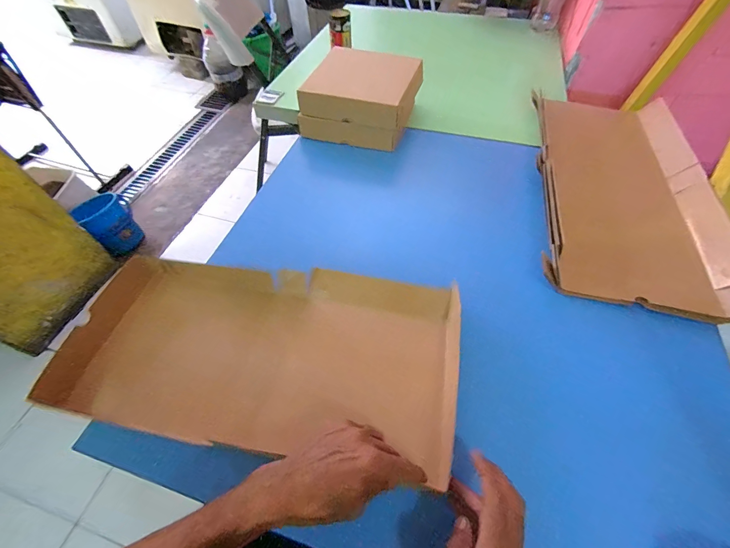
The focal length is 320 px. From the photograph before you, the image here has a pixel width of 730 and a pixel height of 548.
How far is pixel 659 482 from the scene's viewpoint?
486 mm

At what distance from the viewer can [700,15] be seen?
2.409 ft

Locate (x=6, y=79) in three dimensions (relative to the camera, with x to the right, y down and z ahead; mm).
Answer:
(-1690, -916, 1521)

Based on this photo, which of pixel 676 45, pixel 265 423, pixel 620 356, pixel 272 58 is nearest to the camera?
pixel 265 423

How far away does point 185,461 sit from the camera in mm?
392

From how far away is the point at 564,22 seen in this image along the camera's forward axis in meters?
1.13

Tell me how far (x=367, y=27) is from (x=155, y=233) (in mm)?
1520

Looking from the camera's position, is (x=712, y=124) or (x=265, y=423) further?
(x=712, y=124)

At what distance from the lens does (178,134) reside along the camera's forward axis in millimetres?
2424

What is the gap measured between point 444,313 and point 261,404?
28.5 cm

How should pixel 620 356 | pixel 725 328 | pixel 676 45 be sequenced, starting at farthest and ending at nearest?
pixel 725 328 > pixel 676 45 > pixel 620 356

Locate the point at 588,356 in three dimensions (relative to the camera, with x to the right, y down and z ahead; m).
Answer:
(0.447, 0.164, 0.645)

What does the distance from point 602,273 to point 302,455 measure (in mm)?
640

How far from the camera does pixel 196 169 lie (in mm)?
2024

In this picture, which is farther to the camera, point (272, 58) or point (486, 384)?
point (272, 58)

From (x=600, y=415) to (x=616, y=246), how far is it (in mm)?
320

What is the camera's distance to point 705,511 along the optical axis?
1.386 ft

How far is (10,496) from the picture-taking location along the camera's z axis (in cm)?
111.5

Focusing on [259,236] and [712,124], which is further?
[712,124]

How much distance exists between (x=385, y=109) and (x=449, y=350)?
492 mm

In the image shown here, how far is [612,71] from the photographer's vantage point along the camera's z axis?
3.039 feet

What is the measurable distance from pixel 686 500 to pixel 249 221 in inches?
32.16

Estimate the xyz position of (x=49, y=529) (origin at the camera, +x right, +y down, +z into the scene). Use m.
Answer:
(-1.135, 0.919, 1.160)
